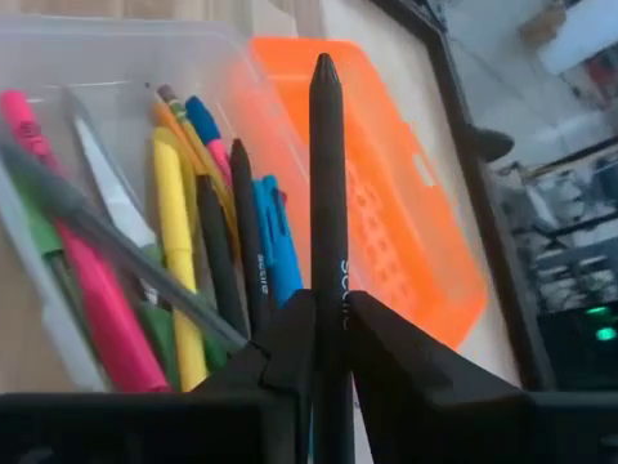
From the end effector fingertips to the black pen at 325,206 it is 0.026 m.
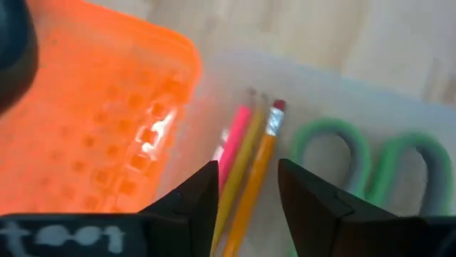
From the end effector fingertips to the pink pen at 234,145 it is 0.024 m.
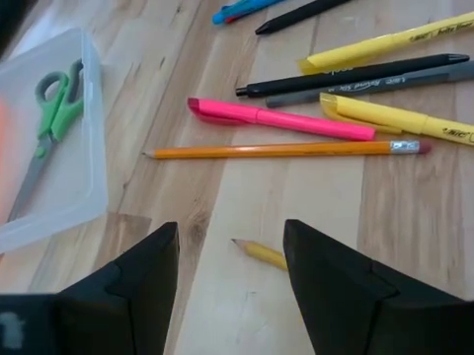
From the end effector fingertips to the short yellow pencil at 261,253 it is 0.081 m.
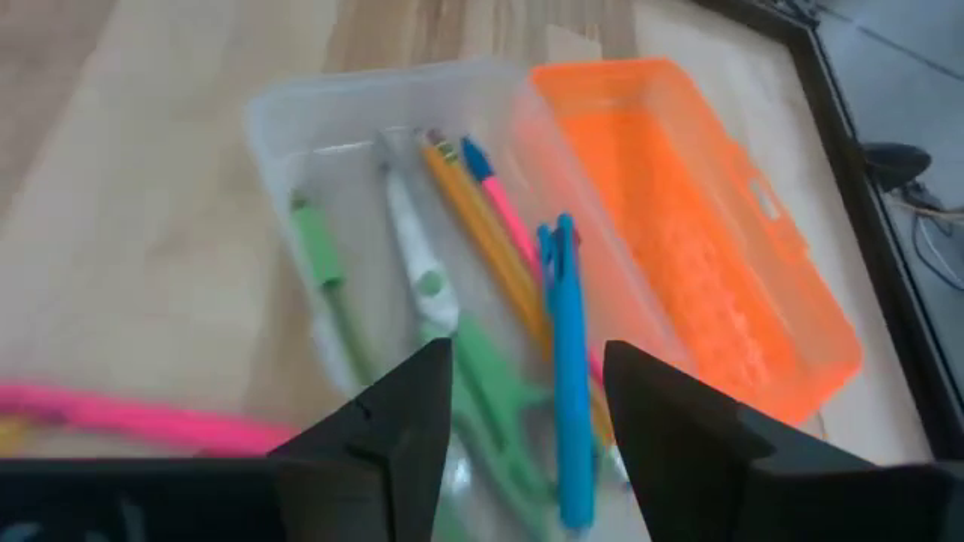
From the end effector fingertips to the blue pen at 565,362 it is 0.094 m.
